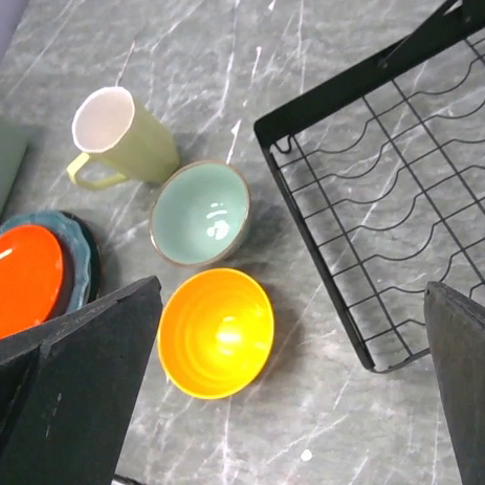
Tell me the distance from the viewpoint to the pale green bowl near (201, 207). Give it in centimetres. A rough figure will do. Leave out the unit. 52
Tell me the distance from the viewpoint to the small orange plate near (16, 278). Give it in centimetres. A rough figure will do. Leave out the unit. 56
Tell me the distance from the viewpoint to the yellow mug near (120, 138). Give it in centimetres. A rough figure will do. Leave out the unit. 48
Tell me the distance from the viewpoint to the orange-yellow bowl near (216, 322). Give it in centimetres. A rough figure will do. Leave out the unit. 48
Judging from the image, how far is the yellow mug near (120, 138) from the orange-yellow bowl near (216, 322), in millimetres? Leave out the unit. 220
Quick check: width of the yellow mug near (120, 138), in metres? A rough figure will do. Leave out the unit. 0.10
